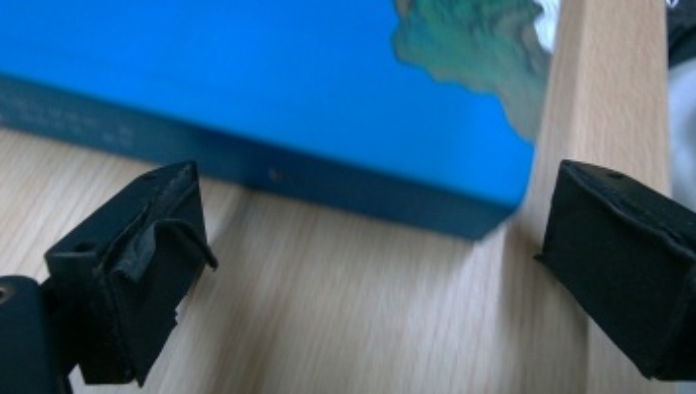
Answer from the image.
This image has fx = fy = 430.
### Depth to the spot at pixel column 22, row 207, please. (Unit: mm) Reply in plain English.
Depth: 103 mm.

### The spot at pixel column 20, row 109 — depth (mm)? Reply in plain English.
98 mm, roughly.

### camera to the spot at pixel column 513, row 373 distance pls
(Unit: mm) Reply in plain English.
Its depth is about 90 mm.

